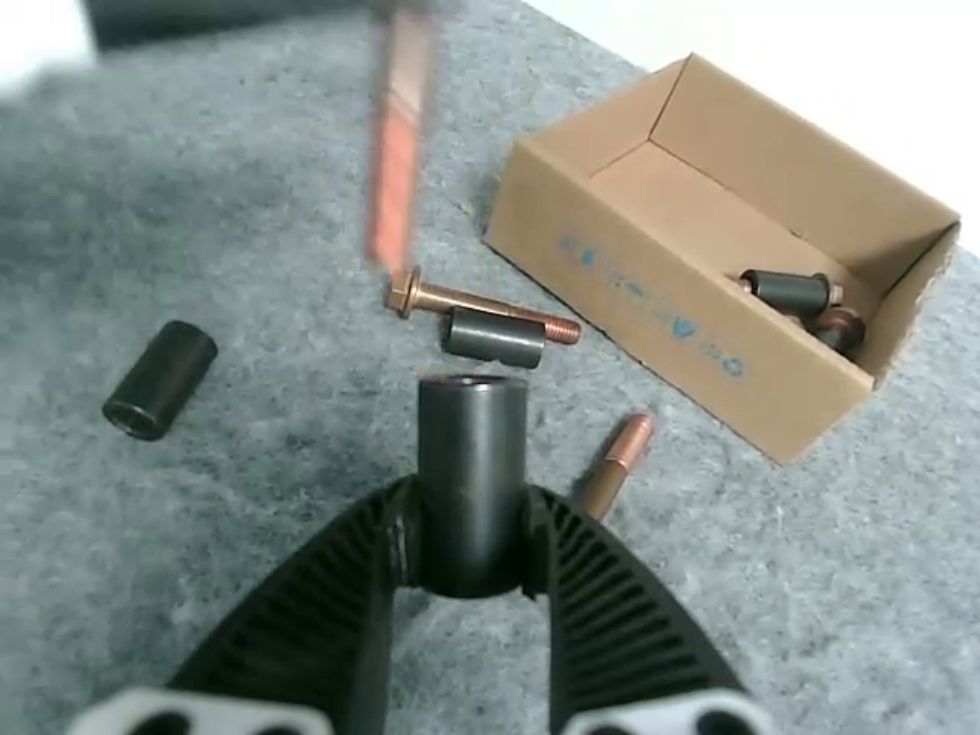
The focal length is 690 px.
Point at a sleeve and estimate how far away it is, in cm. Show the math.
Location: (470, 435)
Opposite edges: (472, 375), (472, 597)
Apparent size = 597 - 375 = 222 px
Real size ≈ 3.7 cm
Depth = focal length · real size / apparent size = 690 · 3.7 / 222 = 11.5 cm
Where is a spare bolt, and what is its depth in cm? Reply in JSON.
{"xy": [460, 300], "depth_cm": 25.6}
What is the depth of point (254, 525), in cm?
19.4
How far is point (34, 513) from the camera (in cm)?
18.2
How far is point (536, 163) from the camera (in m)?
0.251
